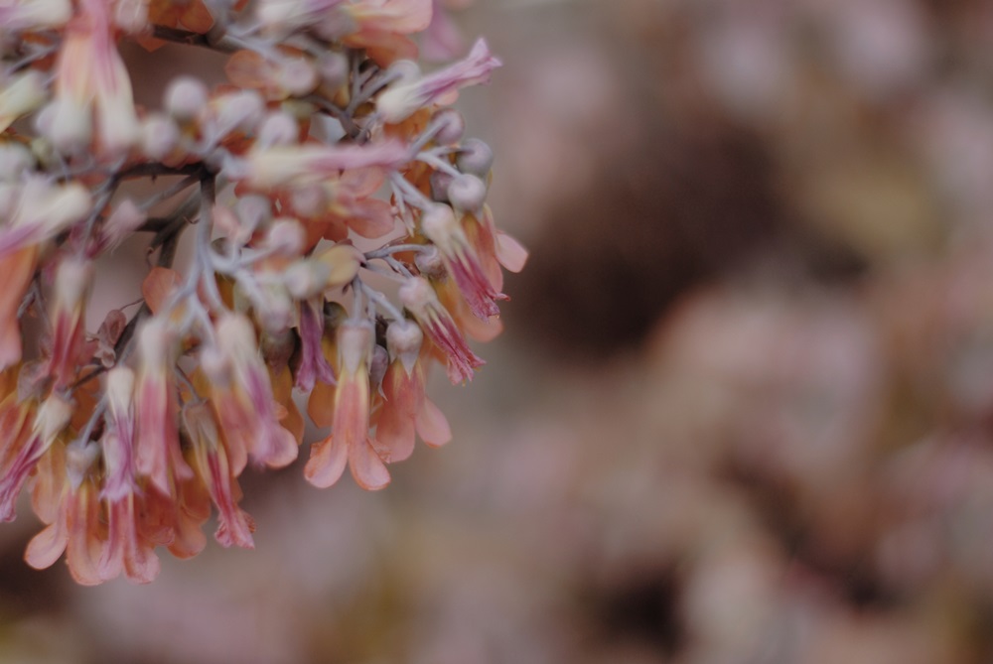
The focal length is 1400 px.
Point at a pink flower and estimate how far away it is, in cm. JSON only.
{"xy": [159, 409], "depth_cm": 18.2}
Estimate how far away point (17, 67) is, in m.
0.18
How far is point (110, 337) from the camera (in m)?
0.19
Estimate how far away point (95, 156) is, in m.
0.18
